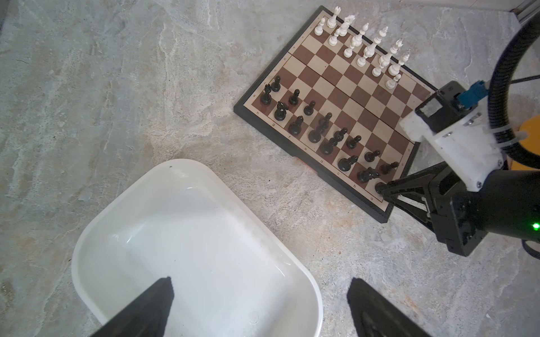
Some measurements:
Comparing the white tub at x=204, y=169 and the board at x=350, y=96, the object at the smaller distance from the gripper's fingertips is the white tub.
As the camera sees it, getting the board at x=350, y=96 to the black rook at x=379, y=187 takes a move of 24 mm to the right, 151 mm down and 44 mm back.
